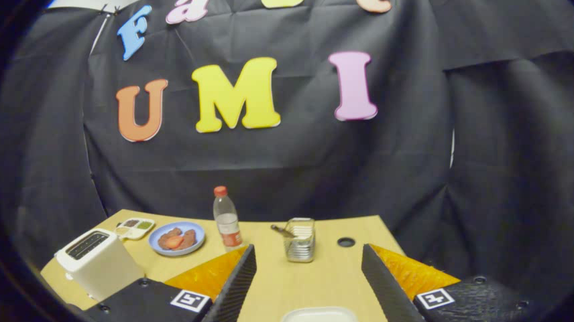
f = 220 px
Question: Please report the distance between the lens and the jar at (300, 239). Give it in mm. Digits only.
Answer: 498

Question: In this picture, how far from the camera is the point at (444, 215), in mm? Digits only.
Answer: 776

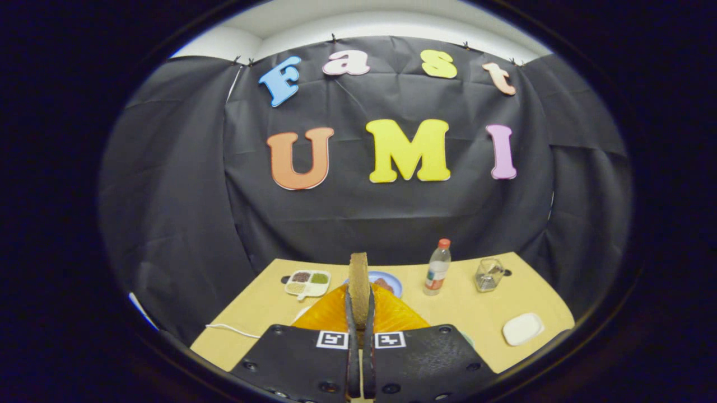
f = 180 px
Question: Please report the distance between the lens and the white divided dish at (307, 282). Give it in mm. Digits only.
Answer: 583

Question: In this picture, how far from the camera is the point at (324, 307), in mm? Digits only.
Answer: 96

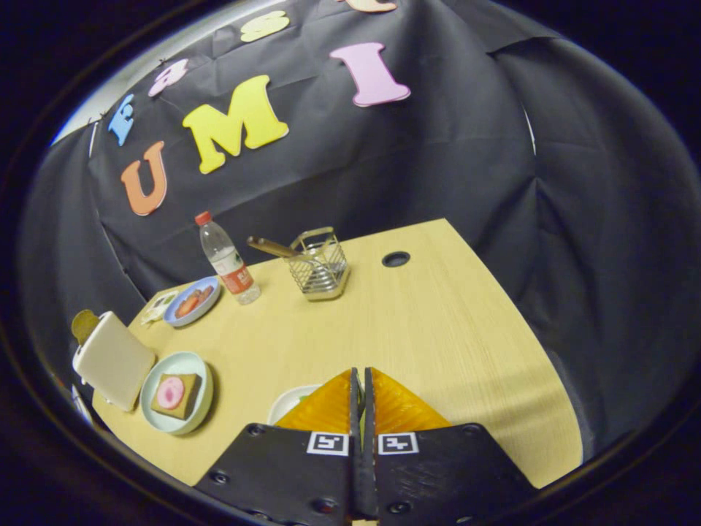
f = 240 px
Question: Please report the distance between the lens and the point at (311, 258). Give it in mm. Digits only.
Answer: 369

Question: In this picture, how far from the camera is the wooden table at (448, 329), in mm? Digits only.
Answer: 272

